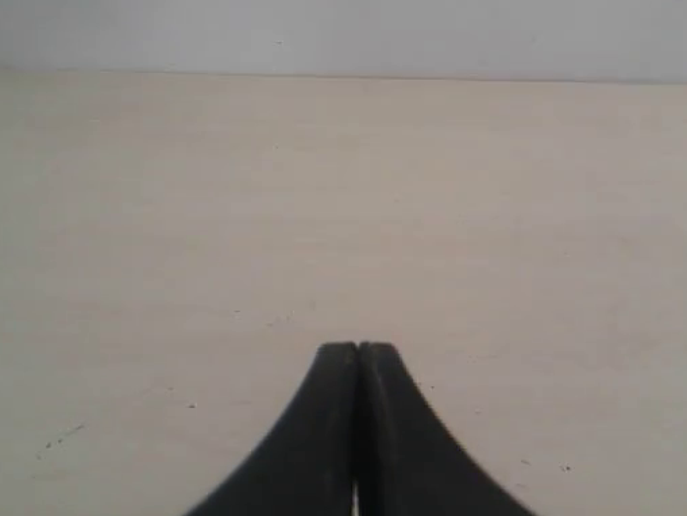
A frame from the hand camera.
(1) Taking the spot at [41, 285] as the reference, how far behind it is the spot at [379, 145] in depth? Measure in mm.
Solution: 149
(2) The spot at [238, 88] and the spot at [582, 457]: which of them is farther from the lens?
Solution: spot at [238, 88]
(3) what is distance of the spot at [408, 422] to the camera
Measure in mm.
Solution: 89
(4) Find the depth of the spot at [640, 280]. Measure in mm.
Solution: 417
